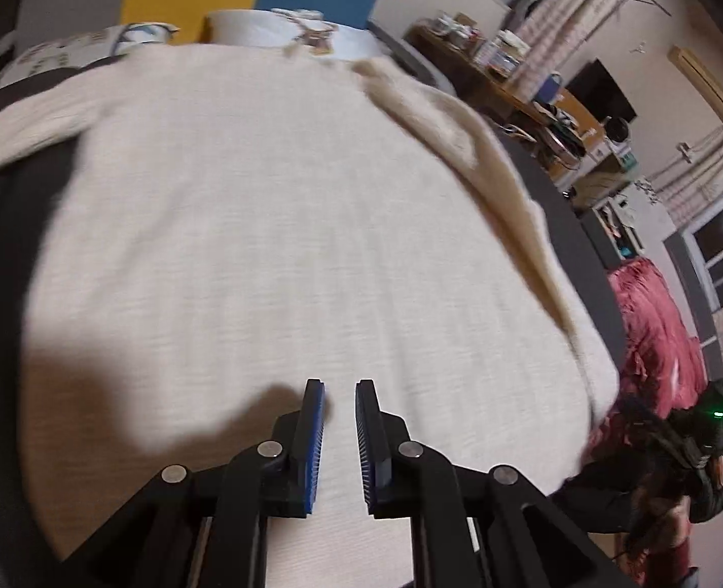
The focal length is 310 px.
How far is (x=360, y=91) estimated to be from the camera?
0.967 ft

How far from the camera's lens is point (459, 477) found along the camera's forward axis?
0.071 m

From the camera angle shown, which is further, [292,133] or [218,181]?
[292,133]

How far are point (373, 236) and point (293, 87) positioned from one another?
0.616 feet

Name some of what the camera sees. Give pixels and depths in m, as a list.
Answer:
- cream sweater [295,235]: 0.172 m

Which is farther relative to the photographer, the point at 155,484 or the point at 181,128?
the point at 181,128

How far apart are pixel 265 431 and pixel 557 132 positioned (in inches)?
74.22

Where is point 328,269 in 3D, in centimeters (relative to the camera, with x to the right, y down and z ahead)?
(-1.8, -1.3, 17.0)

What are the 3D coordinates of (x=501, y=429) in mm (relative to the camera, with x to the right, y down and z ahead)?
(89, 84, 169)

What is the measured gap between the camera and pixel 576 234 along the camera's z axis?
0.460 metres

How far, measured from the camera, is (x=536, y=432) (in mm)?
182

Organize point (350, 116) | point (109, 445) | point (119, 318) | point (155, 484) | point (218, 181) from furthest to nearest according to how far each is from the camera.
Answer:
point (350, 116), point (218, 181), point (119, 318), point (109, 445), point (155, 484)

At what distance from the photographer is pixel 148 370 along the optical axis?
4.23 inches

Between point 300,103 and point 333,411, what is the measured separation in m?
0.254

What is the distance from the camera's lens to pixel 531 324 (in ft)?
0.755

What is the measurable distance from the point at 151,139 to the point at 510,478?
10.25 inches

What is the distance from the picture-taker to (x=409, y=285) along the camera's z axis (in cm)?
19.1

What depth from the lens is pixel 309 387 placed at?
11.2 centimetres
